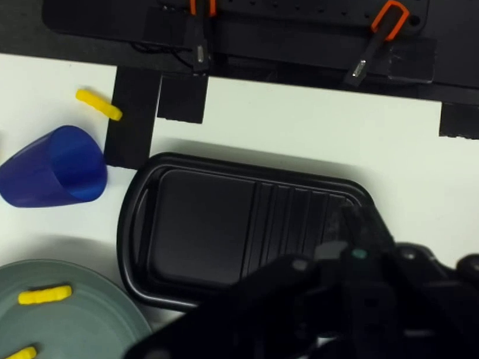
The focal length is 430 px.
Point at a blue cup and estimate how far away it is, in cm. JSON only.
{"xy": [31, 173], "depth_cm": 40.1}
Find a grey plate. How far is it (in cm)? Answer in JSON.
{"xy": [82, 331], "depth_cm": 45.3}
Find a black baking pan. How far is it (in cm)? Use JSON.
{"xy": [201, 225], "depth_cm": 44.2}
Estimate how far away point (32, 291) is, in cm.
44.6
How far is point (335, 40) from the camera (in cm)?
47.8
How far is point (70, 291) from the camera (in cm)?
44.4
